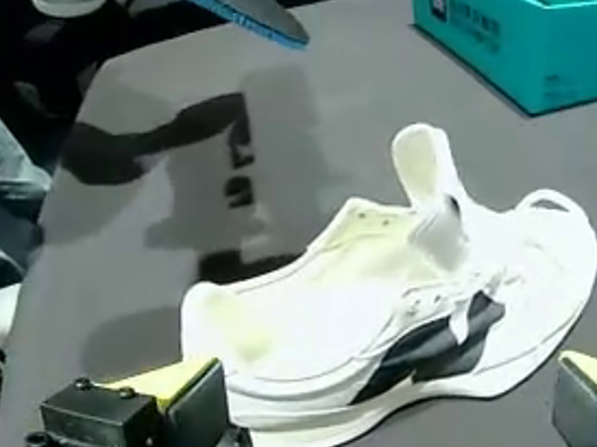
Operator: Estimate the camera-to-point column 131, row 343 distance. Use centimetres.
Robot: Approx. 36.6 centimeters
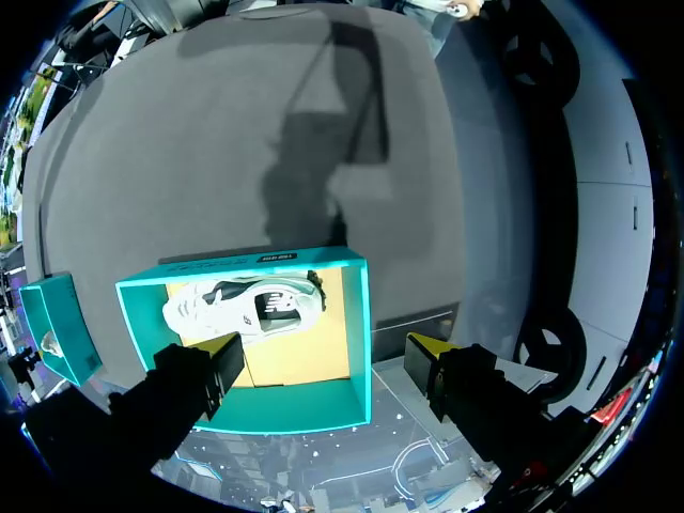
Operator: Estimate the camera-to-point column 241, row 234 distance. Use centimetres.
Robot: Approx. 37.0 centimeters
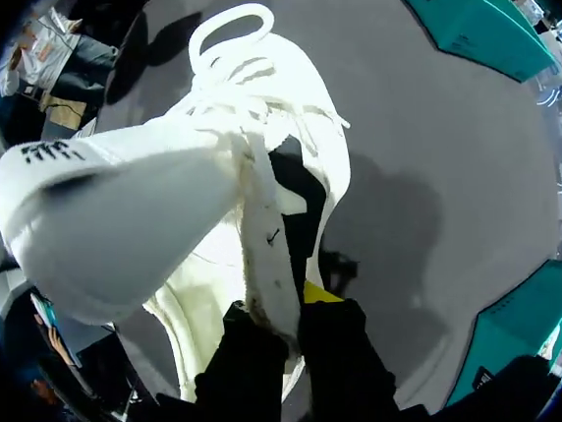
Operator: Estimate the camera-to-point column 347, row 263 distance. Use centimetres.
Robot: Approx. 19.9 centimeters
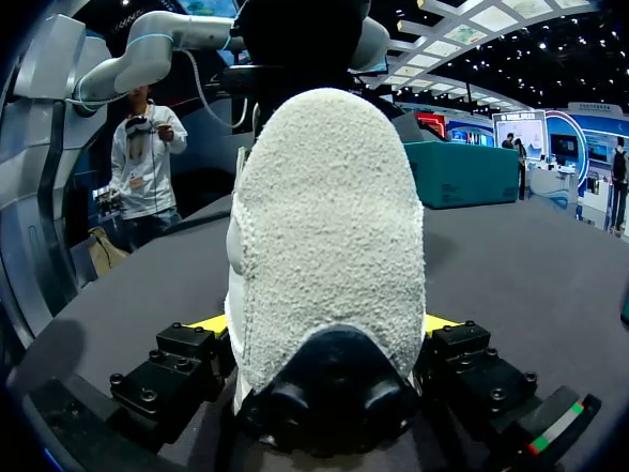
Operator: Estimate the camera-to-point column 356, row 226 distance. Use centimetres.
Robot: Approx. 6.3 centimeters
